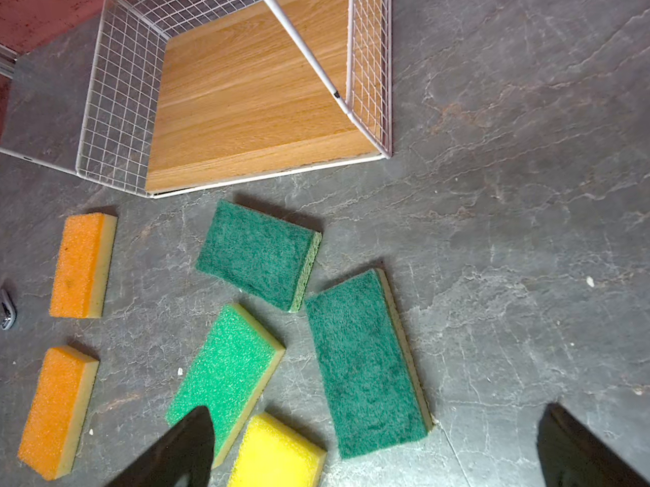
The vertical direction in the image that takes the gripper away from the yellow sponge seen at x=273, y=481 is up.
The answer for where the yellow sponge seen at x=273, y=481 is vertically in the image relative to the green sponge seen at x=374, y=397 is down.
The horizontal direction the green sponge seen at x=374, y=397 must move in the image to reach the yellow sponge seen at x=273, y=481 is left.
